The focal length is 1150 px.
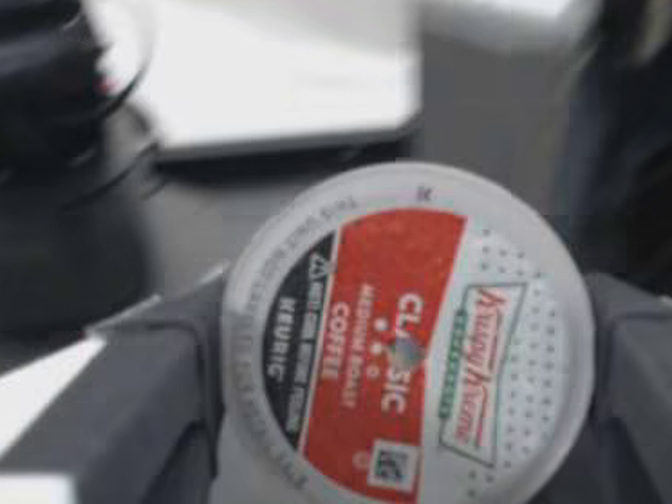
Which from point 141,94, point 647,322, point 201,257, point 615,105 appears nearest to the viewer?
point 647,322

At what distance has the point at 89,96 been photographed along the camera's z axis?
23.77 inches

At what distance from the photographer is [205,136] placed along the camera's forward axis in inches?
32.89

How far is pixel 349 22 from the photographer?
0.95 metres

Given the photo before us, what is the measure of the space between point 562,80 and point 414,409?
23.2 centimetres

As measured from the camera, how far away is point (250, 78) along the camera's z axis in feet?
2.99

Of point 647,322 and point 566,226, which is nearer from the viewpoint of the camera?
point 647,322

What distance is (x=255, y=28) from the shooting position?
0.97 metres

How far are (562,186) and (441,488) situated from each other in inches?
6.53

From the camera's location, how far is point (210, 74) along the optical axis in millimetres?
915

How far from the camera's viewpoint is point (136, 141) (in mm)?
660

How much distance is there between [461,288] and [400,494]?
2.3cm

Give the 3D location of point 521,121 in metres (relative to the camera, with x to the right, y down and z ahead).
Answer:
(0.056, -0.039, 0.348)

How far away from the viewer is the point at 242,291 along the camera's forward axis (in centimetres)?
12.0

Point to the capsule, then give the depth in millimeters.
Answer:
(410, 347), 118 millimeters

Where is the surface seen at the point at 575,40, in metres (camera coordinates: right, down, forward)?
(0.067, -0.059, 0.325)

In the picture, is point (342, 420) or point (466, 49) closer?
point (342, 420)

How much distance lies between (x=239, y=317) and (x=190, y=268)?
0.55 meters
